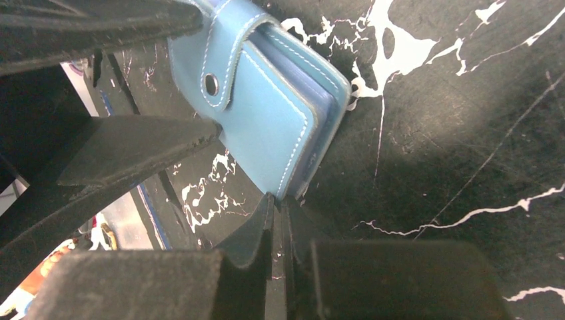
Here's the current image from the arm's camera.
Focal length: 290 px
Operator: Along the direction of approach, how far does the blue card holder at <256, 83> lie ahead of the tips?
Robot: 1.6 centimetres
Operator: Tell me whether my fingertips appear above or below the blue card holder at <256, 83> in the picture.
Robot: below
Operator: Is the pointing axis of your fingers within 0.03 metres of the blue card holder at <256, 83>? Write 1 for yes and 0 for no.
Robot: 0
